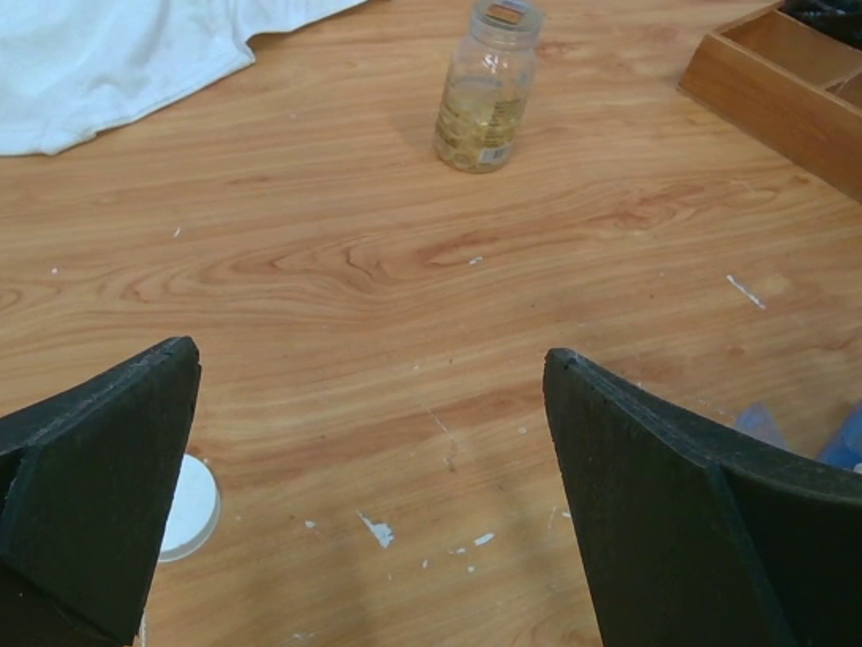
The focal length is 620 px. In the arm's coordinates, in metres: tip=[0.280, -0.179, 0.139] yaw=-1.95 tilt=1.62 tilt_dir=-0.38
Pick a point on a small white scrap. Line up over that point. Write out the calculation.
Small white scrap: pixel (381, 532)
Going straight down, the gripper lands at: (333, 545)
Offset right in the picture ≈ 0.019 m
Offset up in the picture ≈ 0.006 m
Picture right, in the arm's axes = (cos(yaw), sin(yaw)) = (cos(-1.95), sin(-1.95)) = (-0.370, -0.929)
Picture up, in the arm's axes = (-sin(yaw), cos(yaw)) = (0.929, -0.370)
Move = offset right × picture right + offset up × picture up = 0.019 × (-0.370, -0.929) + 0.006 × (0.929, -0.370) = (-0.001, -0.020) m
New position = tip + move = (0.280, -0.179) + (-0.001, -0.020) = (0.279, -0.199) m
Distance to move = √((-0.001)² + (-0.020)²) = 0.02002 m
Lined up before the move (within 0.02 m)? 0.02002 ≥ 0.02, so no
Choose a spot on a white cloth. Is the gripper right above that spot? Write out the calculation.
White cloth: pixel (24, 22)
Going straight down, the gripper lands at: (333, 545)
Offset right in the picture ≈ -0.219 m
Offset up in the picture ≈ 0.297 m
Picture right, in the arm's axes = (cos(yaw), sin(yaw)) = (cos(-1.95), sin(-1.95)) = (-0.370, -0.929)
Picture up, in the arm's axes = (-sin(yaw), cos(yaw)) = (0.929, -0.370)
Move = offset right × picture right + offset up × picture up = -0.219 × (-0.370, -0.929) + 0.297 × (0.929, -0.370) = (0.357, 0.094) m
New position = tip + move = (0.280, -0.179) + (0.357, 0.094) = (0.637, -0.085) m
Distance to move = √(0.357² + 0.094²) = 0.369 m
Lined up (within 0.02 m)? 0.369 ≥ 0.02, so no
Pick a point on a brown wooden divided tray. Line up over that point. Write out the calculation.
Brown wooden divided tray: pixel (783, 81)
Going straight down, the gripper lands at: (333, 545)
Offset right in the picture ≈ 0.289 m
Offset up in the picture ≈ 0.301 m
Picture right, in the arm's axes = (cos(yaw), sin(yaw)) = (cos(-1.95), sin(-1.95)) = (-0.370, -0.929)
Picture up, in the arm's axes = (-sin(yaw), cos(yaw)) = (0.929, -0.370)
Move = offset right × picture right + offset up × picture up = 0.289 × (-0.370, -0.929) + 0.301 × (0.929, -0.370) = (0.173, -0.380) m
New position = tip + move = (0.280, -0.179) + (0.173, -0.380) = (0.453, -0.559) m
Distance to move = √(0.173² + (-0.380)²) = 0.418 m
Lined up before the move (within 0.02 m)? 0.418 ≥ 0.02, so no
